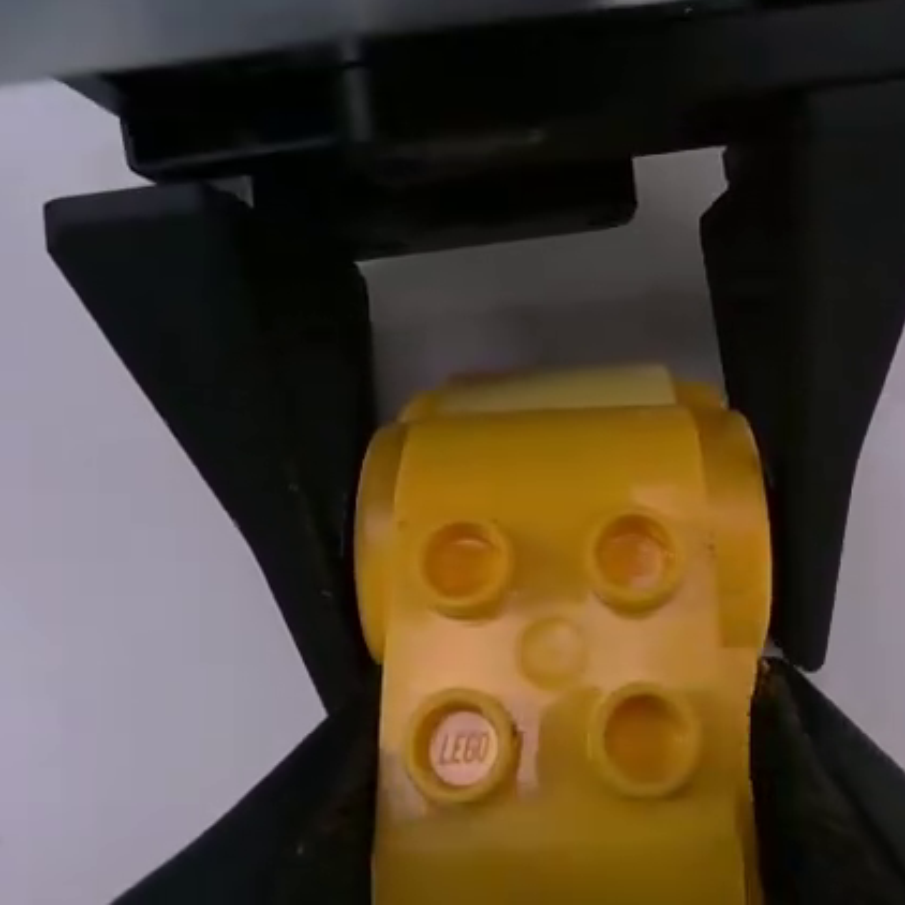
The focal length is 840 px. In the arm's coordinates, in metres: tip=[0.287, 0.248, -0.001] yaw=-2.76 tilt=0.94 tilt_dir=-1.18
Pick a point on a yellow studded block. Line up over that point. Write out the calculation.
Yellow studded block: pixel (565, 567)
Where the gripper would land: (585, 708)
Offset right in the image ≈ -0.002 m
Offset up in the image ≈ 0.009 m
Image right, in the arm's axes = (cos(yaw), sin(yaw)) = (cos(-2.76), sin(-2.76)) = (-0.928, -0.372)
Image up, in the arm's axes = (-sin(yaw), cos(yaw)) = (0.372, -0.928)
Move = offset right × image right + offset up × image up = -0.002 × (-0.928, -0.372) + 0.009 × (0.372, -0.928) = (0.005, -0.008) m
Goal = tip + move = (0.287, 0.248) + (0.005, -0.008) = (0.292, 0.240) m
Length of the move = √(0.005² + (-0.008)²) = 0.009 m
Lined up before moving (within 0.02 m)? 0.009 < 0.02, so yes
